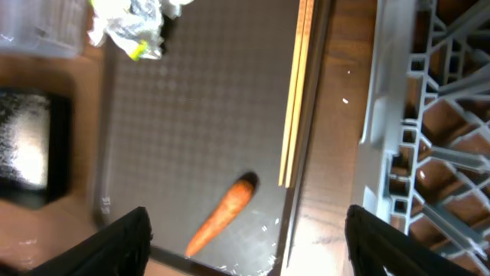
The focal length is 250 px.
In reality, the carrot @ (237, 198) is 22 millimeters wide.
